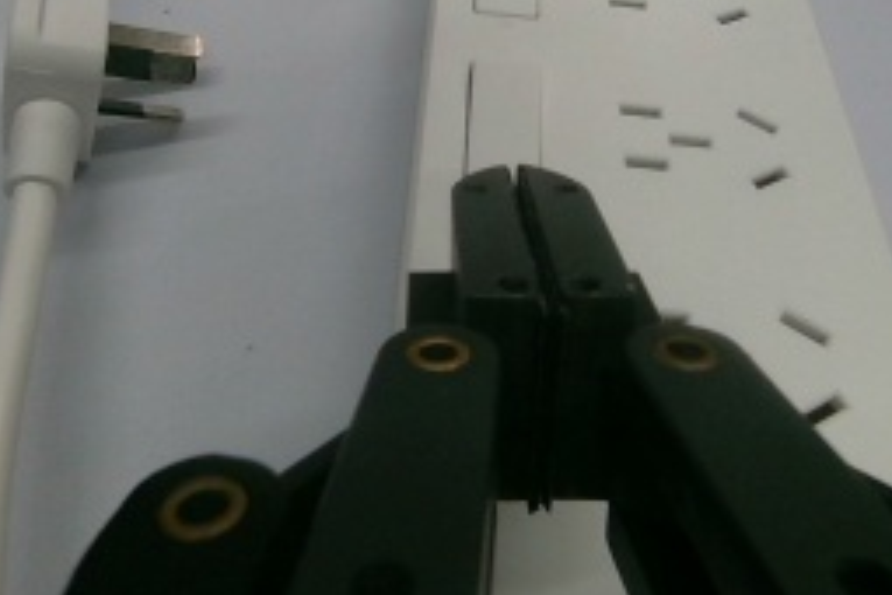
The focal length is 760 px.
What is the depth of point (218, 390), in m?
0.14
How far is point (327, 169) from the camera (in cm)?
16.5
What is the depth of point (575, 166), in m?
0.14
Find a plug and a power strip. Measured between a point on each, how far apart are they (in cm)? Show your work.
Plug: at (71, 50), depth ≈ 13.7 cm
Power strip: at (627, 71), depth ≈ 15.4 cm
Offset in the image plane ≈ 10.5 cm
Depth offset = 15.4 - 13.7 = 1.7 cm
Distance = √(offset in the image plane² + depth offset²) = √(10.5² + 1.7²) = 10.6 cm
